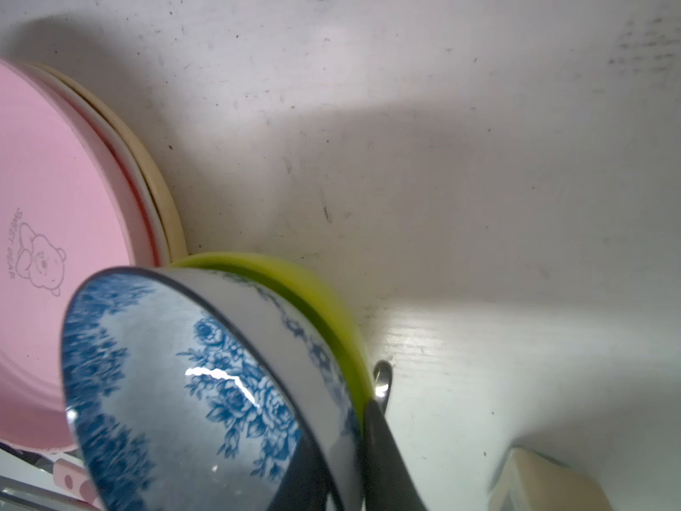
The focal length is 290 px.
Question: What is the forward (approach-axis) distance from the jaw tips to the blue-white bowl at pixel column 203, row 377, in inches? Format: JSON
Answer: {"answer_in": 0.9}

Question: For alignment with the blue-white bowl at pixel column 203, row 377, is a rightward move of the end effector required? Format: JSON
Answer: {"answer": false}

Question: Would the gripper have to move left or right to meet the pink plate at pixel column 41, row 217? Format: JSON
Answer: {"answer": "left"}

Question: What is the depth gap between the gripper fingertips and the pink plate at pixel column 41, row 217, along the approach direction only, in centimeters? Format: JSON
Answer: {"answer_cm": 9.7}

